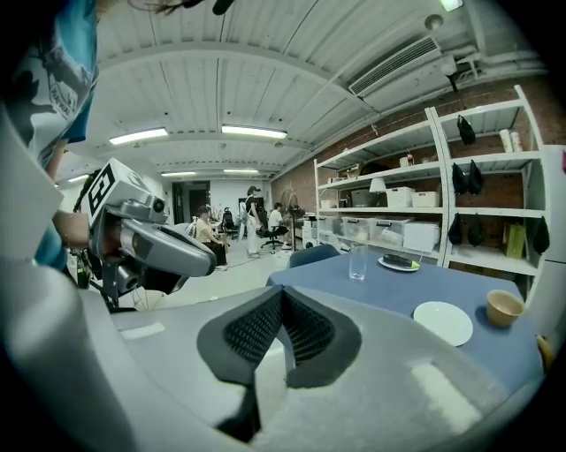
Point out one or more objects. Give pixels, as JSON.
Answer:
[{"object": "white plate", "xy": [443, 322]}, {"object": "bowl", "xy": [504, 307]}]

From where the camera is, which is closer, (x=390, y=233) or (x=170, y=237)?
(x=170, y=237)

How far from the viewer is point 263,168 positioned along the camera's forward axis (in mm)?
4901

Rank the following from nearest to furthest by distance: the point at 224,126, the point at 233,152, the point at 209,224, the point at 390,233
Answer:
1. the point at 390,233
2. the point at 224,126
3. the point at 209,224
4. the point at 233,152

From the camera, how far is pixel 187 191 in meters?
4.794

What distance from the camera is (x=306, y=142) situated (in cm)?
331.0

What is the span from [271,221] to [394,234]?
2.891 meters

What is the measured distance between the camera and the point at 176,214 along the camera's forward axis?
15.403ft

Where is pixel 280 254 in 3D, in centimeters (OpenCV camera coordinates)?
(-3.9, 62.6, 242.9)

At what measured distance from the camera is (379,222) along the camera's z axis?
128.1 centimetres

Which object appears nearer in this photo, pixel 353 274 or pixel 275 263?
pixel 353 274

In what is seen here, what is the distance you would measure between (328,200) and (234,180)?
4415 millimetres

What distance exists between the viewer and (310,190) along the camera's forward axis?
3679 millimetres

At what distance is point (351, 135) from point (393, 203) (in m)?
1.789

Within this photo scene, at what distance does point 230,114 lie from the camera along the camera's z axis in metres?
1.977

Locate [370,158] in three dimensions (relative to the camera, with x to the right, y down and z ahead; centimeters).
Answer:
(141.9, -102.0, 183.8)

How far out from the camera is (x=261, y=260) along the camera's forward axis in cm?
268.3

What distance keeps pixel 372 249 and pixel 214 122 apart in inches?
137.41
